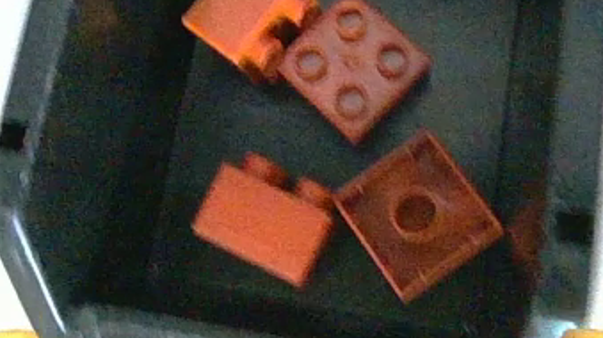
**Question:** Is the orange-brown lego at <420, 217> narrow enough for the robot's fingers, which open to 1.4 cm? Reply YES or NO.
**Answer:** NO

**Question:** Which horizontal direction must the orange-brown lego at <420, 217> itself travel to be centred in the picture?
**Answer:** left

